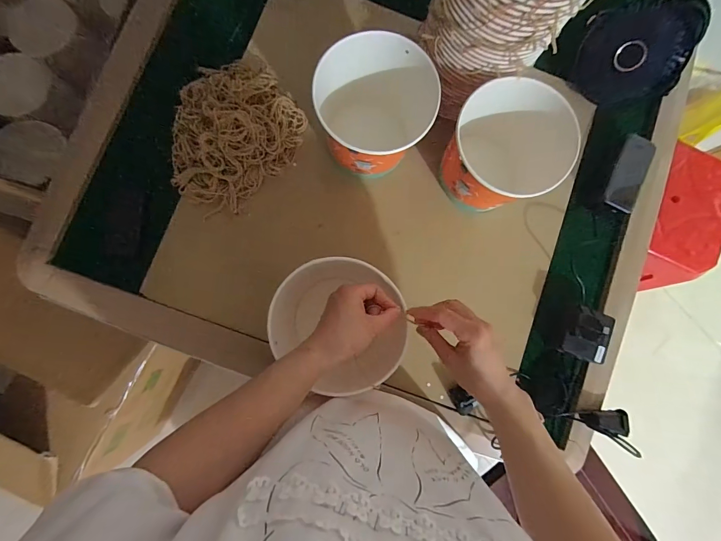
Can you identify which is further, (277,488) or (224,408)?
(224,408)

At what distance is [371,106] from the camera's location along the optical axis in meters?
0.492

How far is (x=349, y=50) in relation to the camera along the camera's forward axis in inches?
17.24

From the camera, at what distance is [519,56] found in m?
0.427

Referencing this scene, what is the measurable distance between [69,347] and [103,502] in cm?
69.6

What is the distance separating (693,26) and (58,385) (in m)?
1.326

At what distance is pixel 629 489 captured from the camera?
201.3 cm

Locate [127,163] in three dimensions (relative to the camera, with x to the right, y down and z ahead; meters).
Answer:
(-0.387, -0.178, 0.572)

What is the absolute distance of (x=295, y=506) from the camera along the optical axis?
8.62 inches

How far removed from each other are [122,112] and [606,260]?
2.705 feet

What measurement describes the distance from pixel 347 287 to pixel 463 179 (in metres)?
0.240

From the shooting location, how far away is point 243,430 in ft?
1.045

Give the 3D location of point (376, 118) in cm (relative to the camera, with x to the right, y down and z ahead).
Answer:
(2.3, -22.2, 50.3)

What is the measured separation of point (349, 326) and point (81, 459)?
2.649ft

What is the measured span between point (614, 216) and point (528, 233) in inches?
5.32

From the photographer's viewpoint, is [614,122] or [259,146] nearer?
[259,146]

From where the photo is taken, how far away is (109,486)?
0.817ft

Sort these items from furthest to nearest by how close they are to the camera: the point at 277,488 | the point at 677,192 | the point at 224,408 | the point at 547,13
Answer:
the point at 677,192, the point at 547,13, the point at 224,408, the point at 277,488

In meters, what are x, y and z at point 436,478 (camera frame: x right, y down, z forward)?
(0.065, 0.179, 0.295)

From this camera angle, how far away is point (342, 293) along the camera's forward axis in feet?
1.217

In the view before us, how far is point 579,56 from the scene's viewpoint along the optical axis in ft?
1.885

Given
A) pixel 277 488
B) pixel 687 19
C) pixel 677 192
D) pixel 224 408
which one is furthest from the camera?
pixel 677 192
